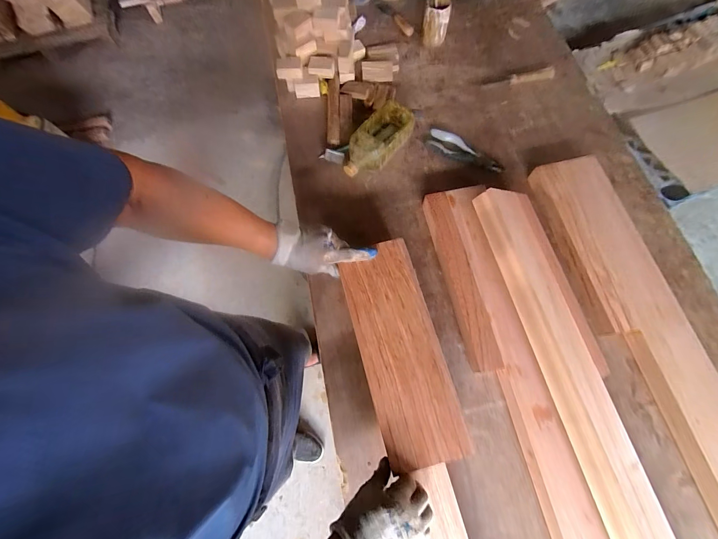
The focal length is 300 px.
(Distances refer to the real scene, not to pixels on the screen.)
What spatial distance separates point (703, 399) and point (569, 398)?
237 mm

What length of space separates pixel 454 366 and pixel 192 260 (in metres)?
1.27

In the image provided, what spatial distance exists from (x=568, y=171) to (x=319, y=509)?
1325 mm

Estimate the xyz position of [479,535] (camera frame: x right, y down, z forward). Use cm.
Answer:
(20.3, 44.9, 50.9)

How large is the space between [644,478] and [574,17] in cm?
244.1

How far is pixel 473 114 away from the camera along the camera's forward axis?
78.1cm

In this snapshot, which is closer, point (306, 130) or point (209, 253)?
point (306, 130)

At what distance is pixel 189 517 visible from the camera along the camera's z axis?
21.8 cm

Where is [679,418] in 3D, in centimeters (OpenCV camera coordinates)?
(57.1, 26.4, 53.7)

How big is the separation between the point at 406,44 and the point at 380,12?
178mm

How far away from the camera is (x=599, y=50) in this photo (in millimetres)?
1540

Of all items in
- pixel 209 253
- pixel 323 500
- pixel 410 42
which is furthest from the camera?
pixel 209 253

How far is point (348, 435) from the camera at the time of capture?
0.55 m

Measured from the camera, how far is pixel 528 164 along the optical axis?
750mm

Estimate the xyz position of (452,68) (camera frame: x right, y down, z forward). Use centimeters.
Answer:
(26.1, -55.9, 84.0)

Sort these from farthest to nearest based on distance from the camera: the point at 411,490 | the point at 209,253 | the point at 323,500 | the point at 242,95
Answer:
the point at 242,95 → the point at 209,253 → the point at 323,500 → the point at 411,490

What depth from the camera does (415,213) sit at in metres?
0.70

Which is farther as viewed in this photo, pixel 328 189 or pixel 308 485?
pixel 308 485

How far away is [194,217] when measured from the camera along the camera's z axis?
1.323ft

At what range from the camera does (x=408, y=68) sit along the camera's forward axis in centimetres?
83.5

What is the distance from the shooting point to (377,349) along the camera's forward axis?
1.705 ft

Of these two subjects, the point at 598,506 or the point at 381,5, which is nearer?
the point at 598,506

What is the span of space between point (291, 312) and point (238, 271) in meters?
0.33
